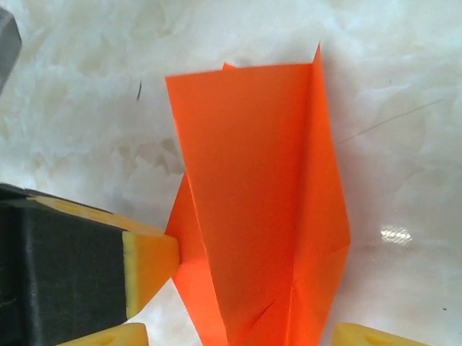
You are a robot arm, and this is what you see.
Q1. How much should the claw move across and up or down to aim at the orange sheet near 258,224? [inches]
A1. 0.3 right; 0.2 up

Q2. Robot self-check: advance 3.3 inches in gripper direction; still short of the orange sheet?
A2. no

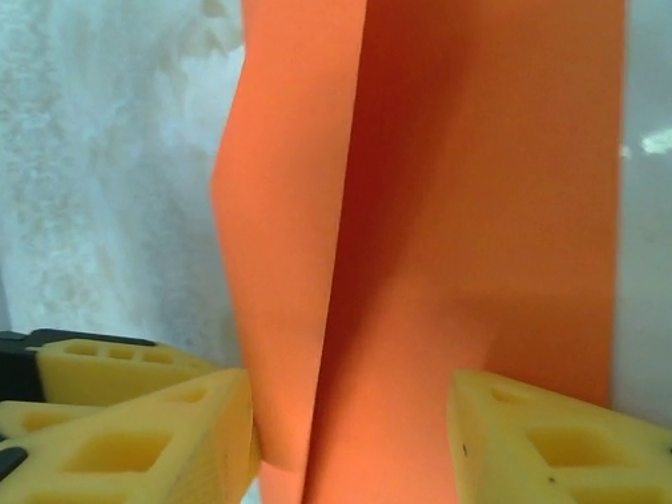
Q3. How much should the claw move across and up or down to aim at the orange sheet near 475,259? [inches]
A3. 0.9 right; 0.8 up

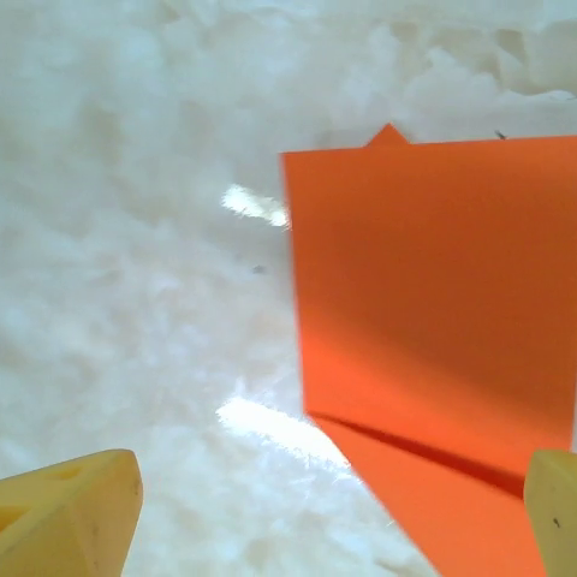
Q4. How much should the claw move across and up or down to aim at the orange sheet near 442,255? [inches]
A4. 1.5 right; 0.5 up

